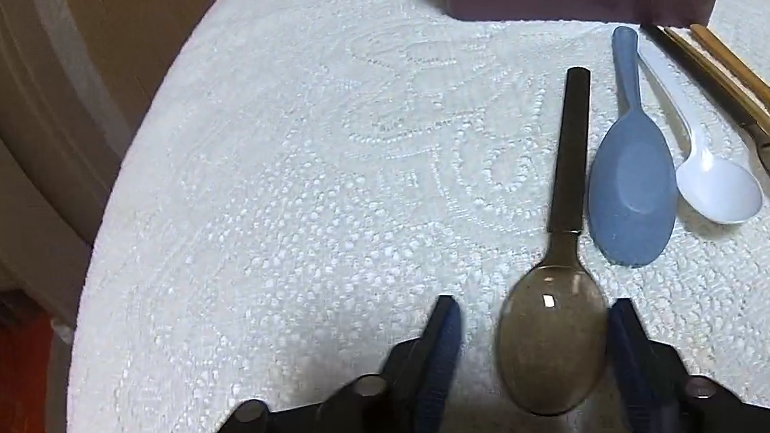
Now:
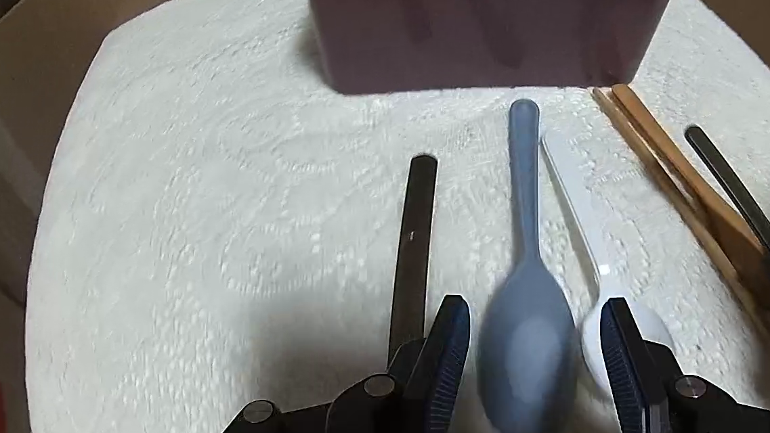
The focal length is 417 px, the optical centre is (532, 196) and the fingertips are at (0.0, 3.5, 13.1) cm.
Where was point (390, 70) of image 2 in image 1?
[502, 1]
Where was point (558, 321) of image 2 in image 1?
[661, 153]
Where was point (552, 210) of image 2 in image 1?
[648, 96]
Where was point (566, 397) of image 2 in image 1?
[668, 217]
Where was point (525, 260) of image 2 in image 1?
[631, 110]
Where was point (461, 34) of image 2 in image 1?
out of view
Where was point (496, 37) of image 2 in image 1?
out of view
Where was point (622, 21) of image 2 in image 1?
out of view
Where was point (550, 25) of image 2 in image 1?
out of view
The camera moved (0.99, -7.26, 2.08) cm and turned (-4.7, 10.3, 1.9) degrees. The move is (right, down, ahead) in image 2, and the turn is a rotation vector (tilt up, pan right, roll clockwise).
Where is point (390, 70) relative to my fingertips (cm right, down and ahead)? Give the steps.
Same point in image 1: (502, 1)
Lens distortion: too large to triangulate
Depth by eye ≈ 19.2 cm
Right of the camera ≈ -7.0 cm
Down from the camera ≈ -6.2 cm
From the fingertips = (right, down, depth) − fingertips = (-7.0, -6.2, 19.2) − (0.0, 3.5, 13.1) = (-7.0, -9.7, 6.1) cm
Between the fingers? no
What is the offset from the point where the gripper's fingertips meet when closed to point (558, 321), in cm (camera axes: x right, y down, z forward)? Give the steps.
Same point in image 1: (661, 153)
Lens distortion: small
Corrected for the turn = (661, 153) rotated by (4.7, -10.3, -1.9) degrees = (581, 117)
Shift in y = 117 − 321 = -204 px
Pixels from centre = 117 − 196 = -79 px
Depth = (focal length × move down − pixels from centre × move ahead) / shift = (417 × (-7.26) − (-79) × 2.08) / (-204) = (-3027.42 − (-164.32)) / (-204) = -2863.1 / (-204) = 14.0 cm
Right of the camera ≈ 0.9 cm
Down from the camera ≈ 4.4 cm
From the fingertips = (right, down, depth) − fingertips = (0.9, 4.4, 14.0) − (0.0, 3.5, 13.1) = (0.9, 0.9, 0.9) cm
Between the fingers? maybe
